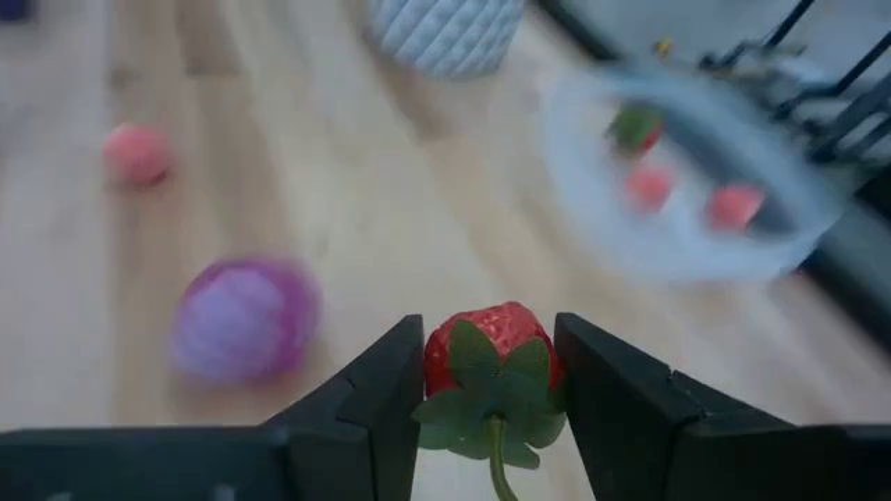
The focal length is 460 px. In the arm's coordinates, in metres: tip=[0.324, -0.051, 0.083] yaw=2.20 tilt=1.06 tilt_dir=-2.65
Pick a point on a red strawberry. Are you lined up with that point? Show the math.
Red strawberry: at (496, 334)
Spot straight below the gripper: (490, 331)
Gap right in the picture ≈ -0.002 m
Gap up in the picture ≈ -0.006 m
Picture right, in the arm's axes = (cos(yaw), sin(yaw)) = (cos(2.20), sin(2.20)) = (-0.589, 0.808)
Picture up, in the arm's axes = (-sin(yaw), cos(yaw)) = (-0.808, -0.589)
Move = gap right × picture right + gap up × picture up = -0.002 × (-0.589, 0.808) + (-0.006) × (-0.808, -0.589) = (0.006, 0.002) m
Goal = tip + move = (0.324, -0.051) + (0.006, 0.002) = (0.330, -0.049) m
Length of the move = √(0.006² + 0.002²) = 0.006 m
Lined up (within 0.02 m)? 0.006 < 0.02, so yes
